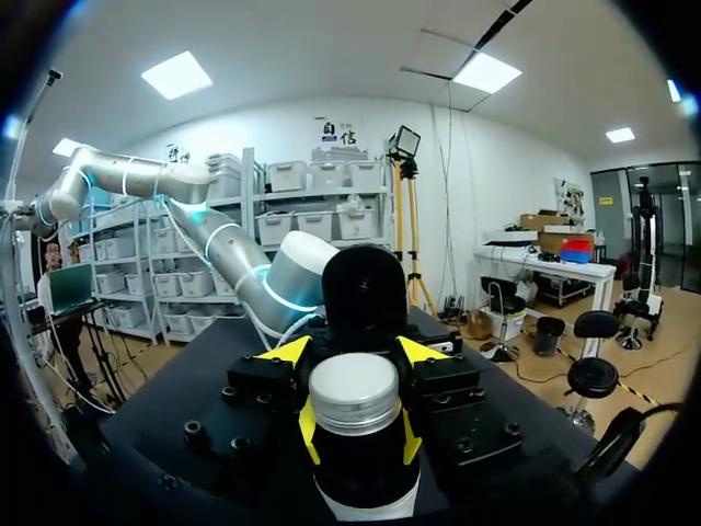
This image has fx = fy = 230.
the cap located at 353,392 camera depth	3.0 inches
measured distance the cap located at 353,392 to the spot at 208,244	17.0 inches
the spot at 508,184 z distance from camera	97.6 inches
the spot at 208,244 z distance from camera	15.3 inches
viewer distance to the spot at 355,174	70.8 inches
